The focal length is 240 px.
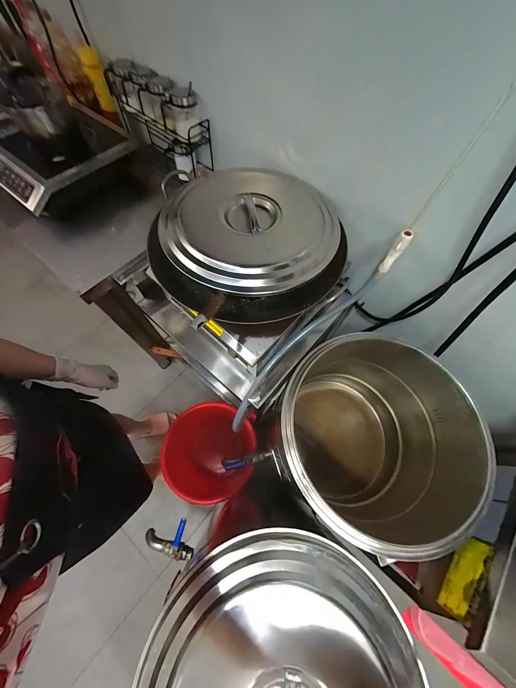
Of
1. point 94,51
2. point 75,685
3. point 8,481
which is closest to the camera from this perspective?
point 8,481

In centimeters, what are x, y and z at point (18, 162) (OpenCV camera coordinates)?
(-73.4, -55.7, 73.3)

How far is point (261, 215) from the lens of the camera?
576 mm

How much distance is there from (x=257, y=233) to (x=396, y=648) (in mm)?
755

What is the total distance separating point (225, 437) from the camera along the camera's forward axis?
1.203 m

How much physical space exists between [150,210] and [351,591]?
1260mm

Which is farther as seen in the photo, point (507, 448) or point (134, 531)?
point (134, 531)

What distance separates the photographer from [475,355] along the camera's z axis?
2.125 feet

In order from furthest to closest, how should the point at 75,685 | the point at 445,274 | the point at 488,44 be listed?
the point at 75,685, the point at 445,274, the point at 488,44

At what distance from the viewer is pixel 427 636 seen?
0.584 m

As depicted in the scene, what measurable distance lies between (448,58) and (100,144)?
1057 millimetres

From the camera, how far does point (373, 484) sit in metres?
0.786

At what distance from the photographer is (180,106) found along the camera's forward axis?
669 mm

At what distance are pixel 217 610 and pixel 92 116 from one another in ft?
4.763

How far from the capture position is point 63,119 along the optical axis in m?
0.740

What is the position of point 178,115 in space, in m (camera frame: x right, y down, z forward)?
(-0.234, -0.677, 0.708)

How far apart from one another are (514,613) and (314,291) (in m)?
0.704

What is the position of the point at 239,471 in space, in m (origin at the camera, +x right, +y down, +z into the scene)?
(-0.093, 0.629, 1.183)

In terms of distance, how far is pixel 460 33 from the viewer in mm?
270

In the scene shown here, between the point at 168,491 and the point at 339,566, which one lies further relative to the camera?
the point at 168,491

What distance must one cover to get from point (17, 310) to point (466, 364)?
2.290m

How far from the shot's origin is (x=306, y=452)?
83.7cm

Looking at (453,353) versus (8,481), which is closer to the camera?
(8,481)
